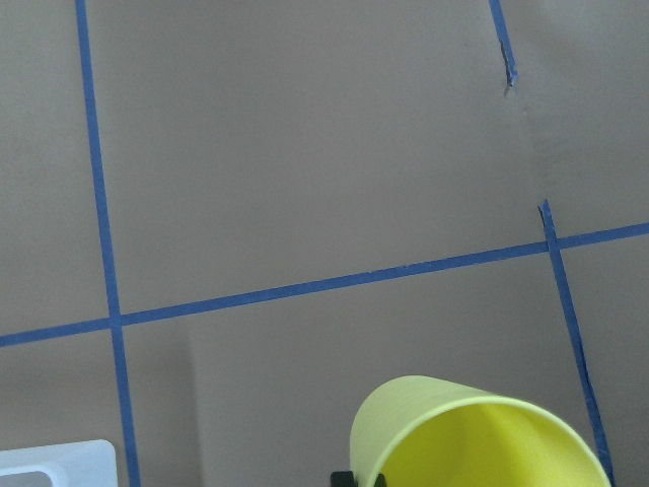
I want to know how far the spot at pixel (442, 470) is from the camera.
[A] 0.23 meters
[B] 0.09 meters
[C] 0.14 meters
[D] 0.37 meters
A
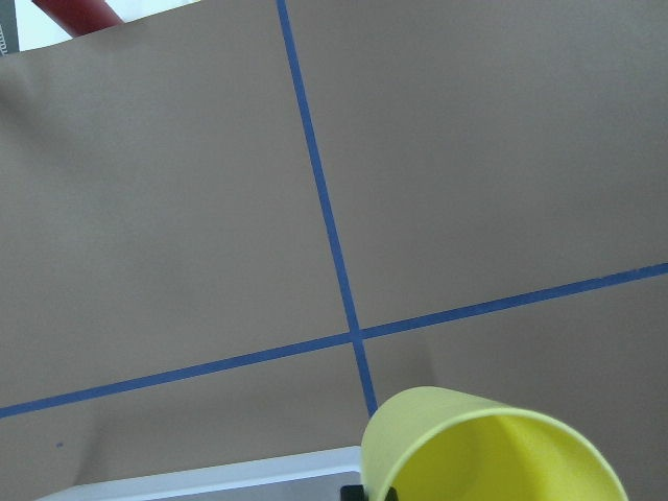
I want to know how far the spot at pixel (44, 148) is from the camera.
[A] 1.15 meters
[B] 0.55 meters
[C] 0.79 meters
B
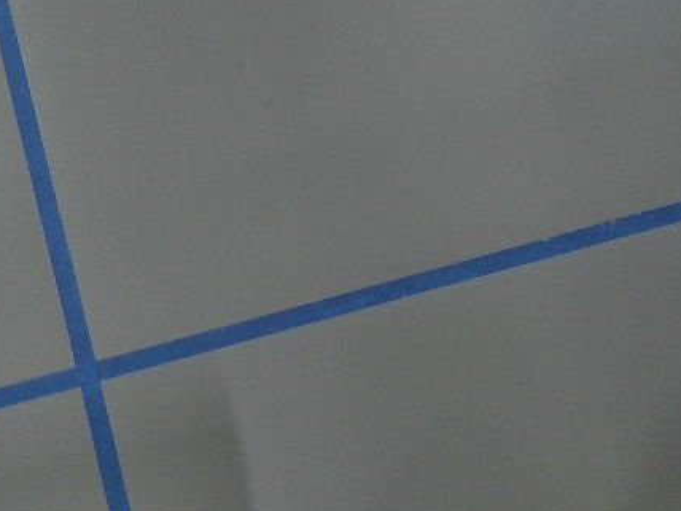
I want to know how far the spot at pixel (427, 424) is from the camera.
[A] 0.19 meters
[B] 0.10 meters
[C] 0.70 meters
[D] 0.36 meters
D
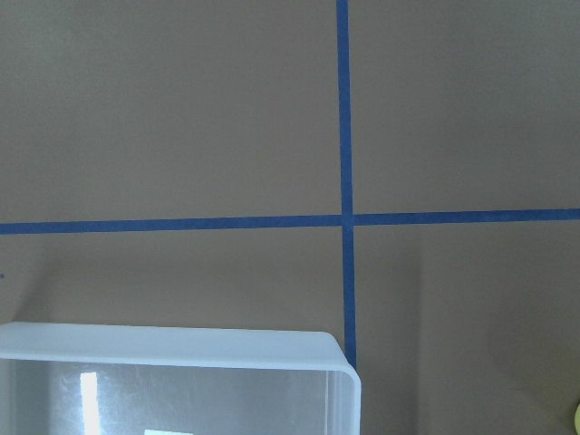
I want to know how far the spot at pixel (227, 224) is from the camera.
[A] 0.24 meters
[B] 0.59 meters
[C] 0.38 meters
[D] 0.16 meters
C
